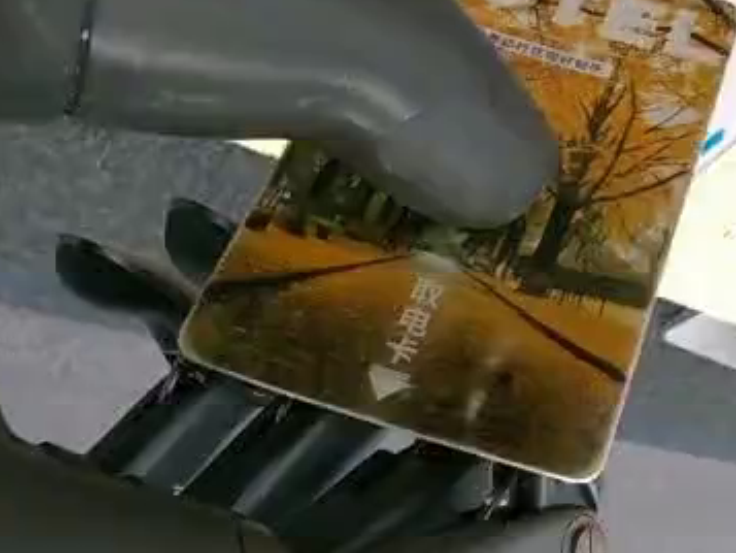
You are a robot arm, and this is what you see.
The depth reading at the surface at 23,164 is 1.2 metres.
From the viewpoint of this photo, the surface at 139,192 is 1.2 metres away.
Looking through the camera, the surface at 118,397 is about 1.7 metres away.
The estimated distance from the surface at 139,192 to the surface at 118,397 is 0.6 metres.
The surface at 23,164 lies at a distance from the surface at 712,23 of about 1.1 metres.
